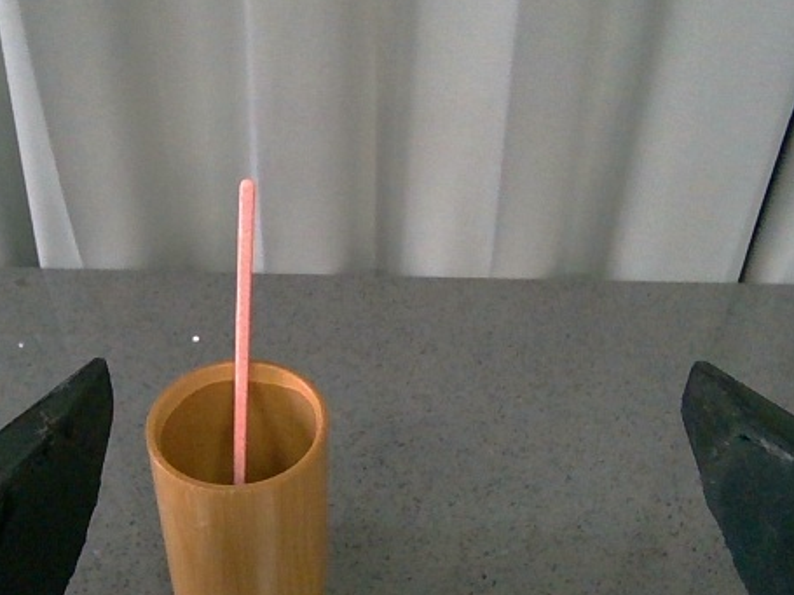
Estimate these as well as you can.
Say how far the tool tip is from the holder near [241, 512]. Measure in inches. Return JSON. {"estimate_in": 8.4}
Would the gripper have to move left or right to meet the chopstick? Return JSON. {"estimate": "left"}
what's the forward distance to the chopstick from the fingertips along the tool axis
Measure in inches. Return JSON. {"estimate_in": 7.5}
